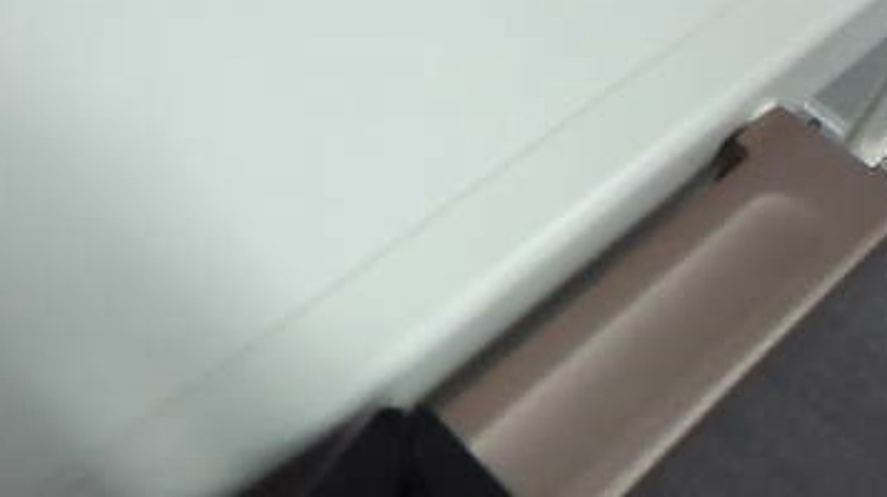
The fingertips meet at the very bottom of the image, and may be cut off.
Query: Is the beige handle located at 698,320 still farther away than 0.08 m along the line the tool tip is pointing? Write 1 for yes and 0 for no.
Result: 0
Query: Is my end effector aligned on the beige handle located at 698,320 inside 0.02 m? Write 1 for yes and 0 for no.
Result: 0
